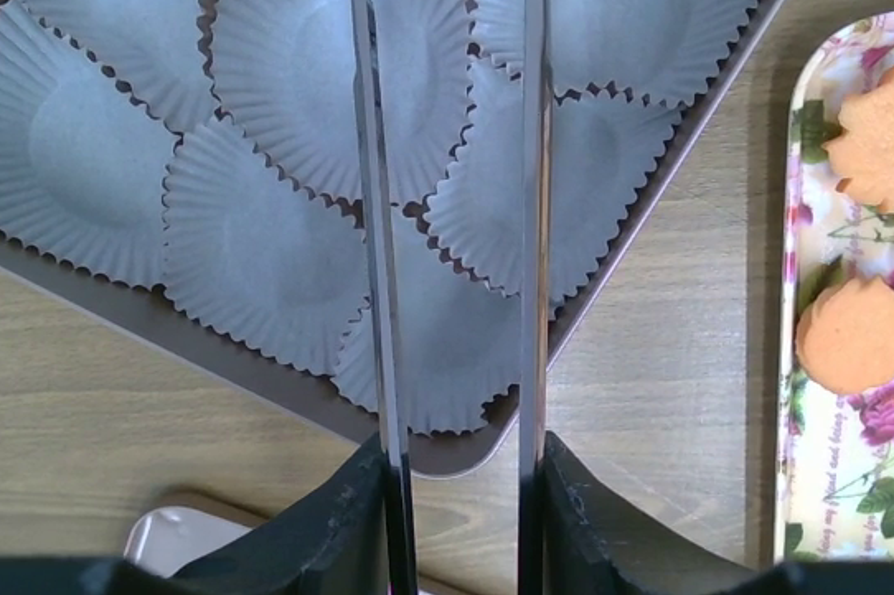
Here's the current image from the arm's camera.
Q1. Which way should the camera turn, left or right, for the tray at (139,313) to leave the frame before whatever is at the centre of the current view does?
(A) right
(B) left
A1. (A)

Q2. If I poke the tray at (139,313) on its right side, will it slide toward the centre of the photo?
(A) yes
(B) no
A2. (B)

